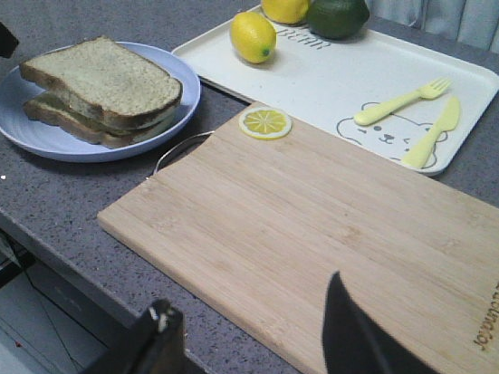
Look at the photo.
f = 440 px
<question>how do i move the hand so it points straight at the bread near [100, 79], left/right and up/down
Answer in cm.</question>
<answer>left by 15.1, up by 3.2</answer>
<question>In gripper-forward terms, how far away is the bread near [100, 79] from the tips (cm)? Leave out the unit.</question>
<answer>37.9</answer>
